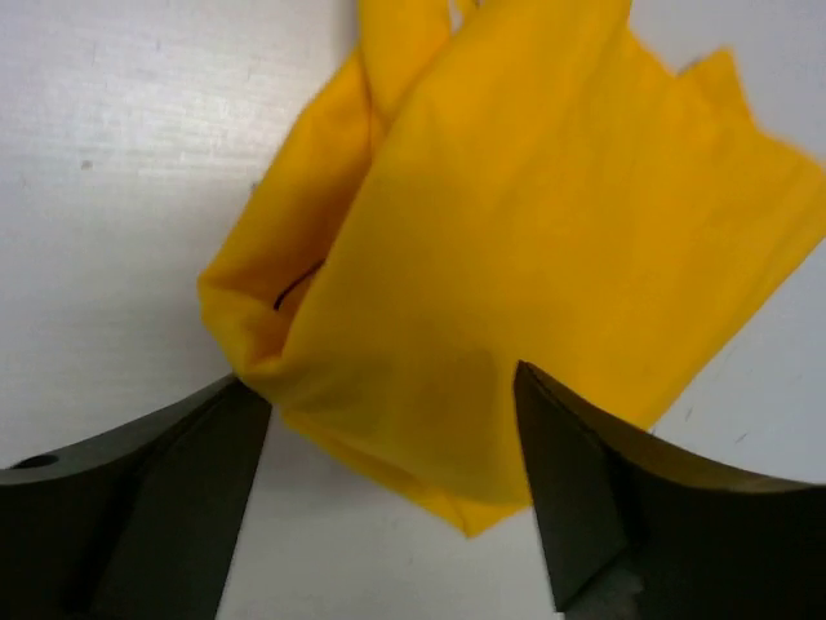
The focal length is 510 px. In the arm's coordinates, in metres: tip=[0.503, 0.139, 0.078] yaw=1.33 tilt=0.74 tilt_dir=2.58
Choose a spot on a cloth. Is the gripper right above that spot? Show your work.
Cloth: pixel (503, 187)
Going straight down, the gripper lands at: (382, 361)
Offset right in the image ≈ 0.049 m
Offset up in the image ≈ 0.056 m
Image right, in the arm's axes = (cos(yaw), sin(yaw)) = (cos(1.33), sin(1.33)) = (0.238, 0.971)
Image up, in the arm's axes = (-sin(yaw), cos(yaw)) = (-0.971, 0.238)
Move = offset right × image right + offset up × image up = 0.049 × (0.238, 0.971) + 0.056 × (-0.971, 0.238) = (-0.043, 0.061) m
Goal = tip + move = (0.503, 0.139) + (-0.043, 0.061) = (0.460, 0.200) m
Length of the move = √((-0.043)² + 0.061²) = 0.075 m
Lined up (within 0.02 m)? 0.075 ≥ 0.02, so no
